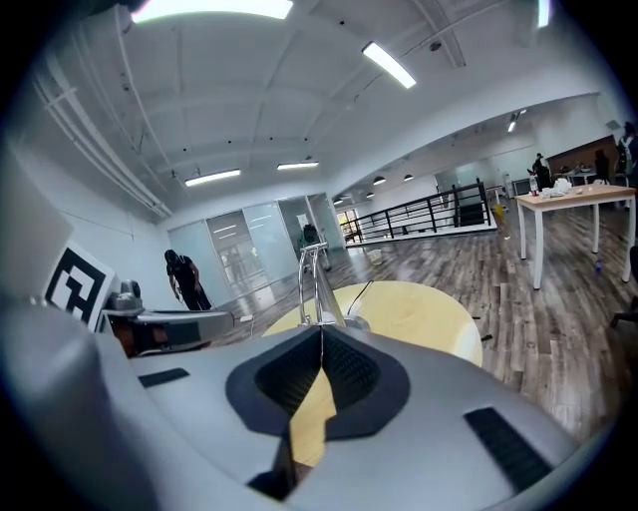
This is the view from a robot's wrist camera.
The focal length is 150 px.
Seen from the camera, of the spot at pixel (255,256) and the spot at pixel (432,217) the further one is the spot at pixel (255,256).
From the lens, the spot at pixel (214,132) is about 2.41 m away.
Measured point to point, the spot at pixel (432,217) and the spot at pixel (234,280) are 5.58 m apart.
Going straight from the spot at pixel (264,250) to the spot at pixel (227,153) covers 2.91 m.
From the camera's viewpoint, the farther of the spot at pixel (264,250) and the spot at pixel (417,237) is the spot at pixel (264,250).
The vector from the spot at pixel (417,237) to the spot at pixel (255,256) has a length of 4.66 m.
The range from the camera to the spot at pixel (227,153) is 3.04 m.
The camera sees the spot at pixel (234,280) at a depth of 4.02 m.
